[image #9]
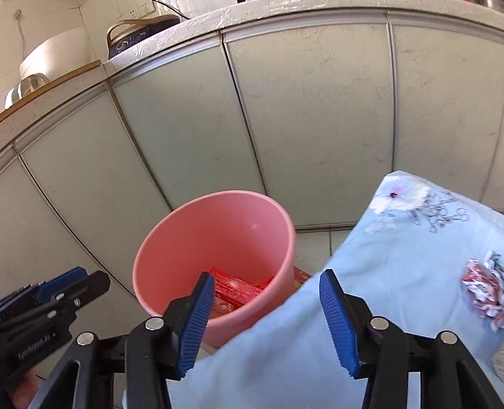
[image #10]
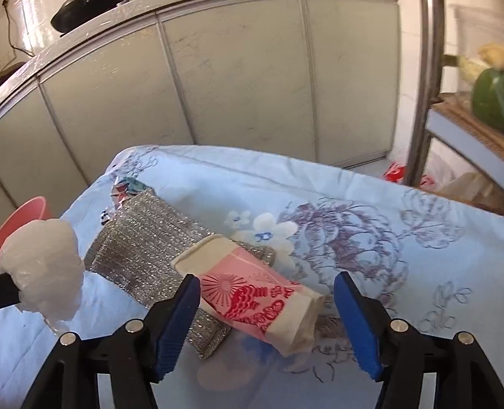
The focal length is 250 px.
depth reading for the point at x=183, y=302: 9.5 cm
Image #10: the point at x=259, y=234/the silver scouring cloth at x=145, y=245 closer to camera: The silver scouring cloth at x=145, y=245
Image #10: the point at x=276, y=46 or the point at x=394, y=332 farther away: The point at x=276, y=46
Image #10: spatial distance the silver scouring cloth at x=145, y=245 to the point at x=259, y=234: 9.0 cm
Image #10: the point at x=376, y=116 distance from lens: 82.1 cm
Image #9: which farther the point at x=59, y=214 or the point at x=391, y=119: The point at x=391, y=119
